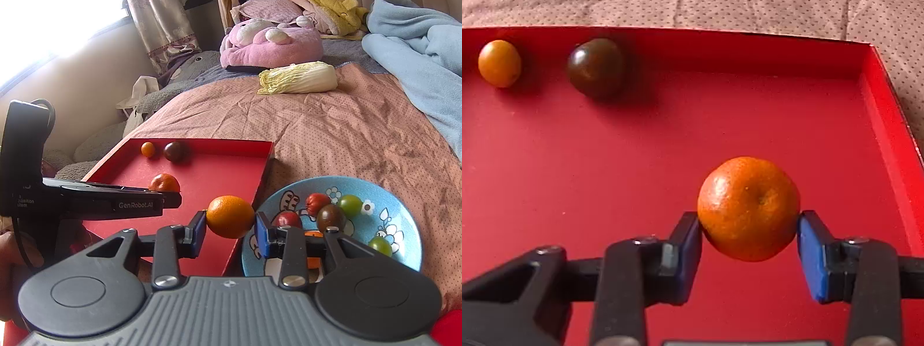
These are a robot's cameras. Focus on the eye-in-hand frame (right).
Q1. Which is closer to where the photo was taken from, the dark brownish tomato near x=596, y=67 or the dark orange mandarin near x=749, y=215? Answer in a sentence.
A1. The dark orange mandarin is nearer.

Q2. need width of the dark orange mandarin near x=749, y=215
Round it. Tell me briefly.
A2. Roughly 0.03 m.

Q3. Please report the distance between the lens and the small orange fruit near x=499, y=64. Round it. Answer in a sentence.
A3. That's 0.26 m.

